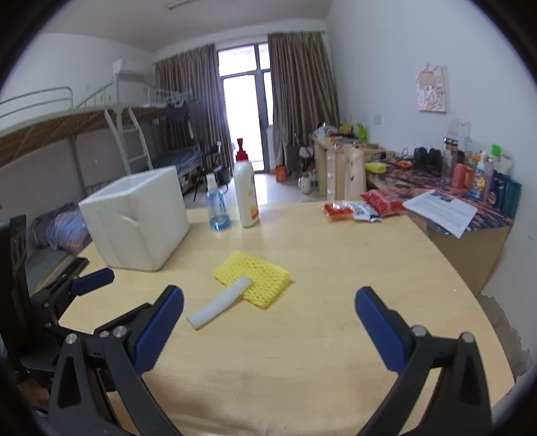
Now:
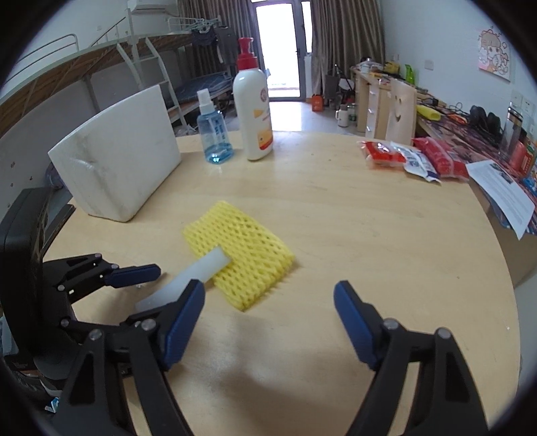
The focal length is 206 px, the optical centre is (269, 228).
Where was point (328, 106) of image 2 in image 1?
[290, 175]
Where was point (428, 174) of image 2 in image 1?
[371, 217]
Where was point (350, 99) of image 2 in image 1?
[310, 166]
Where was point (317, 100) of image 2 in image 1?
[280, 171]
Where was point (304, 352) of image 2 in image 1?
[308, 322]
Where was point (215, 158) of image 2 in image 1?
[218, 227]
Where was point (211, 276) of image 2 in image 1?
[242, 292]
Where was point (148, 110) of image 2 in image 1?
[170, 186]
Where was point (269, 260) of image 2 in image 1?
[276, 277]
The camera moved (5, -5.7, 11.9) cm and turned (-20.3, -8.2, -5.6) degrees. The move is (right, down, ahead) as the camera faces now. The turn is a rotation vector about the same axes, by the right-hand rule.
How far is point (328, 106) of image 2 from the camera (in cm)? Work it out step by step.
Match in image 1: (290, 175)
Lens distortion: too large to triangulate
Depth ~ 270.5 cm
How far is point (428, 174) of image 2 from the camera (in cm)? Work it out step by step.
Match in image 1: (371, 217)
Lens distortion: too large to triangulate
Depth ~ 24.3 cm
